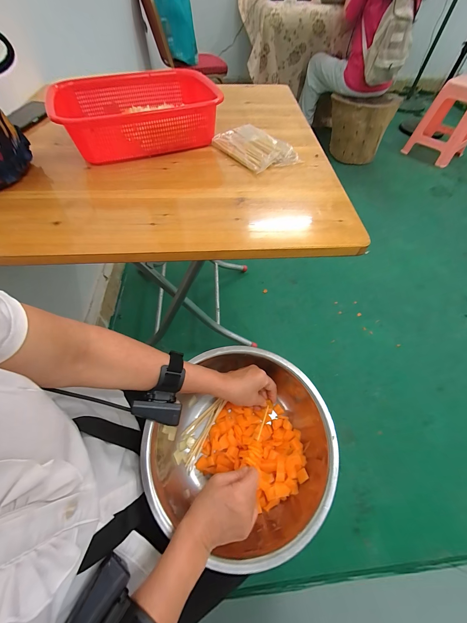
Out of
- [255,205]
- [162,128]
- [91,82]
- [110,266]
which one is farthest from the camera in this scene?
[110,266]

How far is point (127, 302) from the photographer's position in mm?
1230

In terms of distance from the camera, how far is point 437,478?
815mm

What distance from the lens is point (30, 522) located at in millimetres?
165

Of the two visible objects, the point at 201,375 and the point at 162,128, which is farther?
the point at 162,128

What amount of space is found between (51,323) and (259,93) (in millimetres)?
836

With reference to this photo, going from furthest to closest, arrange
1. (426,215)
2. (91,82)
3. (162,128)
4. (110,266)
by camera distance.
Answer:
(426,215) → (110,266) → (91,82) → (162,128)

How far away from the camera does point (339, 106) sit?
1699 mm

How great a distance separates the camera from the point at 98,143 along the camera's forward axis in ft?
1.521

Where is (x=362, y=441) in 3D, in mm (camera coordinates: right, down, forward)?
(475, 479, 886)

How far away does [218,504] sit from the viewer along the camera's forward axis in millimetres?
300

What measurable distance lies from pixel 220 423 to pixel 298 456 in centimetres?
14.4

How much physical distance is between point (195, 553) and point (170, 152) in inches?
26.57

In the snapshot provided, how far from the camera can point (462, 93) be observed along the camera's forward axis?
165.0 centimetres

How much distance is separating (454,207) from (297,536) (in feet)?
6.964

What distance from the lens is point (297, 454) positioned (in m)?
0.405

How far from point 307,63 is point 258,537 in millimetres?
2623

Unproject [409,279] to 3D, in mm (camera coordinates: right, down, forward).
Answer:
(940, -169, 1279)

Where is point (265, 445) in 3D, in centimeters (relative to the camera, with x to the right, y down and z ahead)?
(5.7, 23.8, 42.8)

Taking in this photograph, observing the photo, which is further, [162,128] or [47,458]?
[162,128]

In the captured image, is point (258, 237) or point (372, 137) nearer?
point (258, 237)

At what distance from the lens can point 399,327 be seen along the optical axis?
1.130 metres

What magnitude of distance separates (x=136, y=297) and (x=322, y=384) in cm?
98.5
